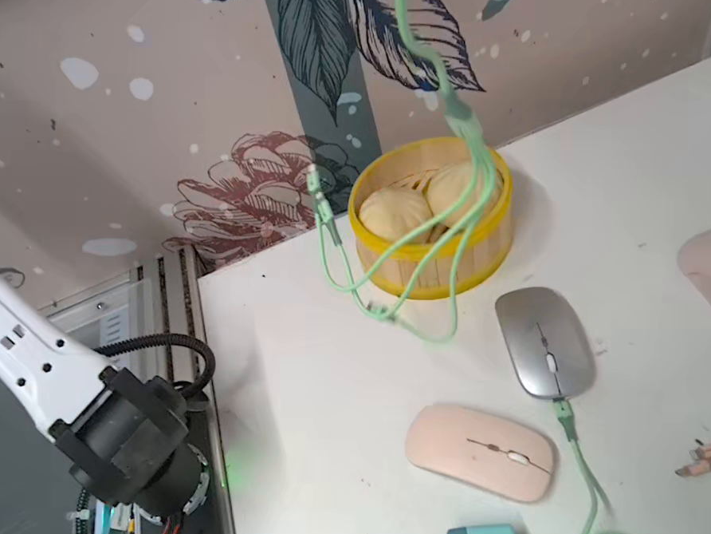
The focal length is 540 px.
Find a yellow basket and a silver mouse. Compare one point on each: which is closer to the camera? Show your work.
Yellow basket: at (409, 164), depth ≈ 58.2 cm
Silver mouse: at (547, 347), depth ≈ 44.8 cm
Compare the depths: 44.8 < 58.2
Closer: silver mouse
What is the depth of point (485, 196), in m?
0.502
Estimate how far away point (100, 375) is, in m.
0.383
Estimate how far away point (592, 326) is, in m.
0.475
